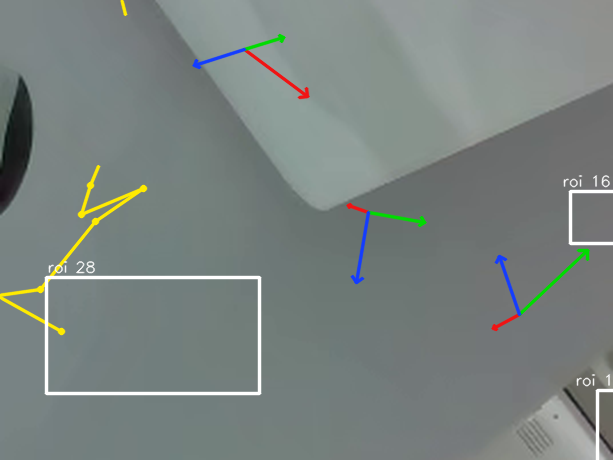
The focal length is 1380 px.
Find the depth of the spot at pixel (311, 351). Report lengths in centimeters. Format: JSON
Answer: {"result_cm": 78.4}
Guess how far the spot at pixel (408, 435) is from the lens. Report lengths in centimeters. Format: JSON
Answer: {"result_cm": 79.6}
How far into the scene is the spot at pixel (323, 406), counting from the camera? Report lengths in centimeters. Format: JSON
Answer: {"result_cm": 78.2}
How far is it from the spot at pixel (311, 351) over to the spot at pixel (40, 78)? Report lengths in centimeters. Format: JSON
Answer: {"result_cm": 21.6}
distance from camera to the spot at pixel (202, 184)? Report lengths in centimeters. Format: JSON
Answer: {"result_cm": 77.5}
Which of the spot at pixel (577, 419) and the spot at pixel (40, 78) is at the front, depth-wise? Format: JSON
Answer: {"result": "spot at pixel (40, 78)"}
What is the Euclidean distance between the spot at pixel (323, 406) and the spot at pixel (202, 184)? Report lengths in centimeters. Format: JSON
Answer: {"result_cm": 14.2}
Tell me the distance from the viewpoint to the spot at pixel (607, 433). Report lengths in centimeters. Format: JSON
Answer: {"result_cm": 214.6}
